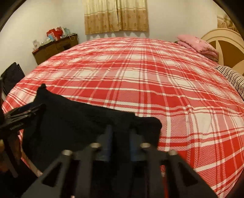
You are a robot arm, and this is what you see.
**Q: distance between the spot at (138, 111) and the pants at (79, 121) (metres)?**
approximately 0.103 meters

**is the pants at (79, 121) closer than 0.09 meters to the camera**
nope

**Tell me by how much the spot at (126, 48) is farther from the camera than the spot at (121, 73). Report lengths in metres.**
approximately 0.248 meters

**I want to know how far the spot at (55, 48) is from the spot at (126, 48). Report lengths in metres.**
approximately 1.808 meters

**From the camera's point of view, which is nearer: the spot at (138, 111) or the spot at (148, 63)?**
the spot at (138, 111)

**Give me the direct distance from the spot at (121, 73) to the spot at (66, 117). Report lengths in metres.**
approximately 0.197 meters

**The spot at (66, 117) and the spot at (55, 48): which of them is farther from the lens?**
the spot at (55, 48)

